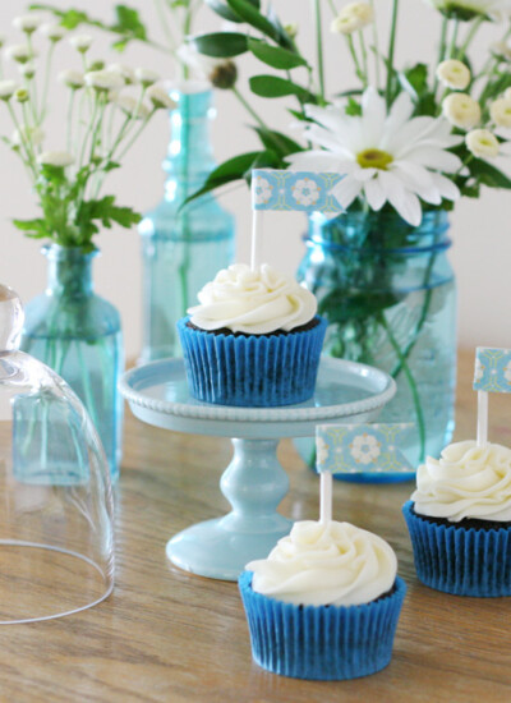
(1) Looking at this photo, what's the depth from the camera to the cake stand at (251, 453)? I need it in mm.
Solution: About 967 mm
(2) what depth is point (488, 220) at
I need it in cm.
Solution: About 145.4 cm
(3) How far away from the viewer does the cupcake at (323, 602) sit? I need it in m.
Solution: About 0.813 m
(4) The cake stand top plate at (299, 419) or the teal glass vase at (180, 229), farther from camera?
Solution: The teal glass vase
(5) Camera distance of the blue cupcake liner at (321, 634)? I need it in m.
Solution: About 0.817 m
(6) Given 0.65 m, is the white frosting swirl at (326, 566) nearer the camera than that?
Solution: No
